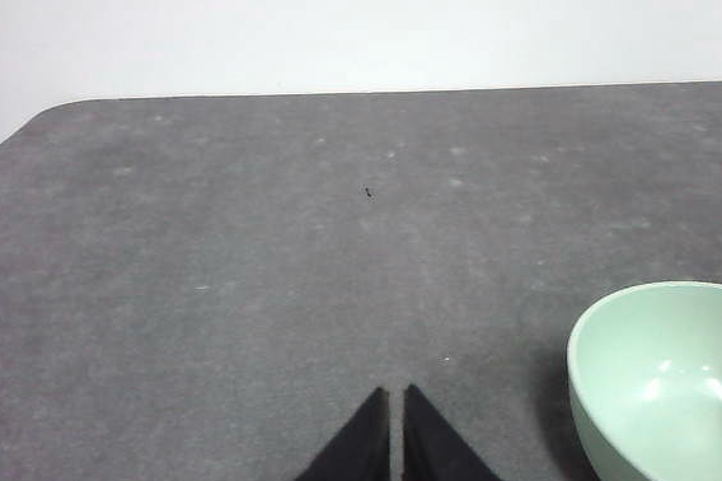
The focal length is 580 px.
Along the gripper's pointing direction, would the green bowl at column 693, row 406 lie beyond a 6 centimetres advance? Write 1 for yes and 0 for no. 1
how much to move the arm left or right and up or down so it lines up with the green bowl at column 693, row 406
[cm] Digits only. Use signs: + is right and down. (14.1, 9.0)
